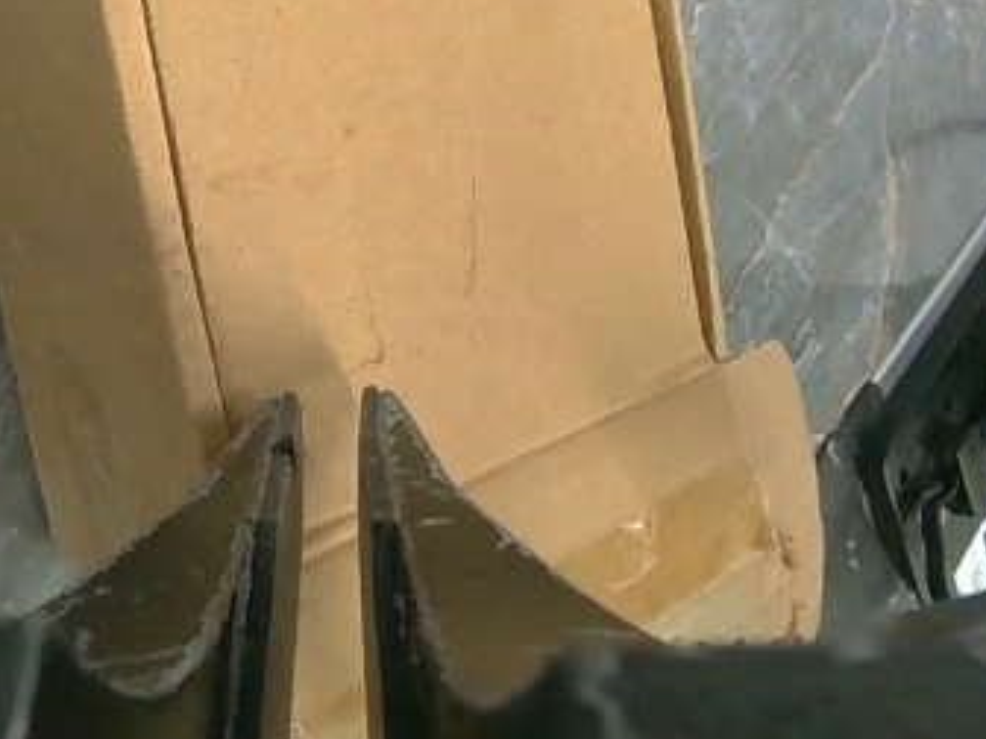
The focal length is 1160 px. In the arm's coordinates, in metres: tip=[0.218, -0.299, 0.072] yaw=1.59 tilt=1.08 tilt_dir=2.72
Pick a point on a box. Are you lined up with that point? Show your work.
Box: at (318, 63)
Going straight down, the gripper lands at: (305, 421)
Gap right in the image ≈ 0.001 m
Gap up in the image ≈ 0.047 m
Image right, in the arm's axes = (cos(yaw), sin(yaw)) = (cos(1.59), sin(1.59)) = (-0.019, 1.000)
Image up, in the arm's axes = (-sin(yaw), cos(yaw)) = (-1.000, -0.019)
Move = gap right · image right + gap up · image up = 0.001 · (-0.019, 1.000) + 0.047 · (-1.000, -0.019) = (-0.047, 0.000) m
New position = tip + move = (0.218, -0.299) + (-0.047, 0.000) = (0.171, -0.299) m
Distance to move = √((-0.047)² + 0.000²) = 0.047 m
Lined up (within 0.02 m)? 0.047 ≥ 0.02, so no
